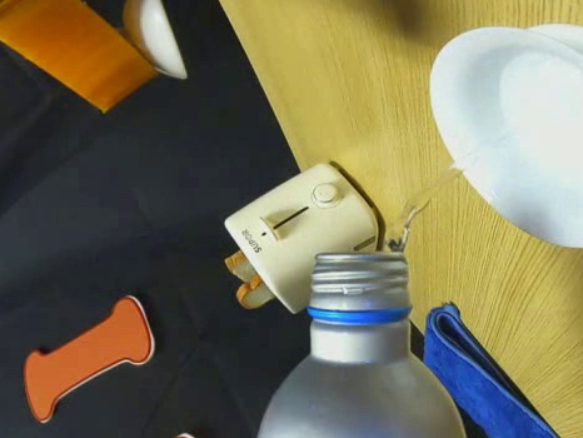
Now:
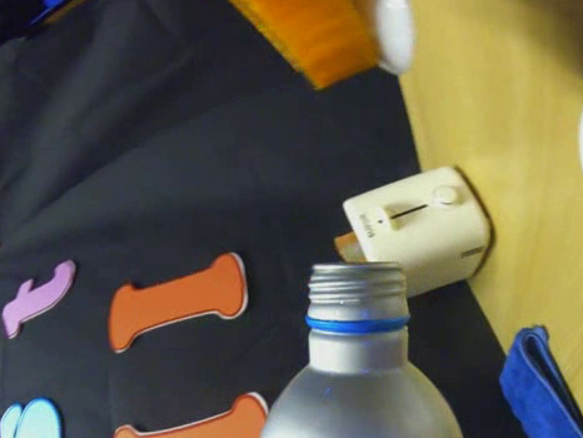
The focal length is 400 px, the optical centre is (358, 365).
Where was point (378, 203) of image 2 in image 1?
[258, 215]
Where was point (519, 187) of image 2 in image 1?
[395, 169]
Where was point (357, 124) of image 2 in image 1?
[221, 139]
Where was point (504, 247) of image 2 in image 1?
[393, 233]
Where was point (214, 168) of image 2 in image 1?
[90, 212]
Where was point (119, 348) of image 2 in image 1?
[44, 418]
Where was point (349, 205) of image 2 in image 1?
[231, 223]
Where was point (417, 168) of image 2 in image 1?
[294, 170]
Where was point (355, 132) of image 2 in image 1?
[221, 147]
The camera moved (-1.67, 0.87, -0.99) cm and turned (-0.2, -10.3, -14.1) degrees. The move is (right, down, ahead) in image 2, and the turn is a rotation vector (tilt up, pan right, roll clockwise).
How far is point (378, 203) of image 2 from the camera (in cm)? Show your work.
In image 1: (258, 215)
Lens distortion: too large to triangulate
Depth ≈ 44.0 cm
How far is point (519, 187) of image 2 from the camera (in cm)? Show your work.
In image 1: (395, 169)
Lens distortion: too large to triangulate
Depth ≈ 33.2 cm
